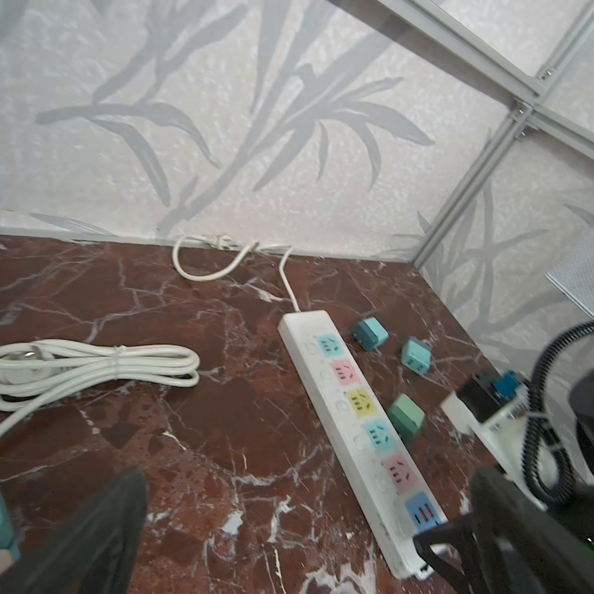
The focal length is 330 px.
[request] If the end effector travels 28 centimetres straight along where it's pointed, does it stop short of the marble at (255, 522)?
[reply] no
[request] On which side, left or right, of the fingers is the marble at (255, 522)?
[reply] left
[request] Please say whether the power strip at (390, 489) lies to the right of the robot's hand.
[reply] yes
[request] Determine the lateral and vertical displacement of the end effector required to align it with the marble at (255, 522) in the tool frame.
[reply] left by 4.7 centimetres, down by 22.9 centimetres
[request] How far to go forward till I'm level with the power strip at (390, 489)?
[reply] 16.9 centimetres
